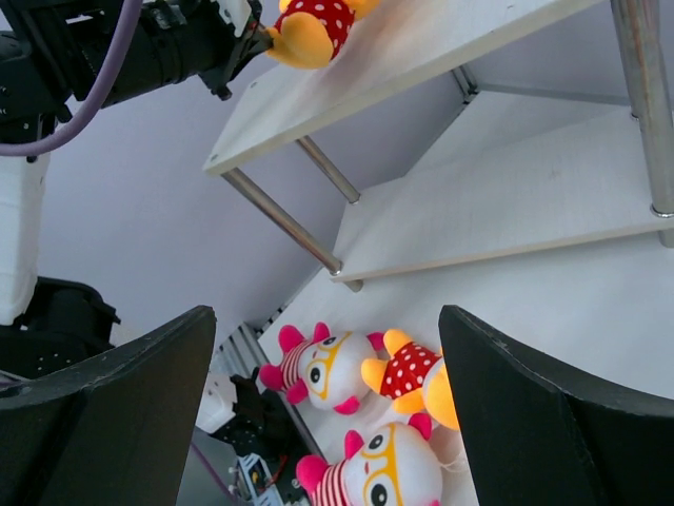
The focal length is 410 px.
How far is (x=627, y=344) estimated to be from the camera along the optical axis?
45.3cm

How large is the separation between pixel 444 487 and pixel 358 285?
0.358 meters

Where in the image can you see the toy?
(311, 26)

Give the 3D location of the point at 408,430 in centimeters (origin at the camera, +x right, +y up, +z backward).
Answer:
(8.5, -20.7, -48.8)

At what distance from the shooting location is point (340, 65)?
0.461m

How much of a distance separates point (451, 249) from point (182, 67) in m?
0.418

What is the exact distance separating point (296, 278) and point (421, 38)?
2.051 ft

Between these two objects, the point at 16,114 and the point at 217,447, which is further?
the point at 217,447

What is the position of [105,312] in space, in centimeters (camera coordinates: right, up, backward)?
(-25.9, -6.3, -45.9)

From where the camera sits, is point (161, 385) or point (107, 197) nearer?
point (161, 385)

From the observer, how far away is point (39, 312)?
1.350 feet

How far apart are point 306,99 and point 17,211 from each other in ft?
0.976

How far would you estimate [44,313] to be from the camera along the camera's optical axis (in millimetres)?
409

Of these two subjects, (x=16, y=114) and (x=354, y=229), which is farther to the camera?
(x=354, y=229)

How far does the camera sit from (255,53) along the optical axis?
41.5cm

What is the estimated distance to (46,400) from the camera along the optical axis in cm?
6.6

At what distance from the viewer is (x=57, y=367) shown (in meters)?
0.397

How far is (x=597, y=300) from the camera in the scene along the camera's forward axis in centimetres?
49.7
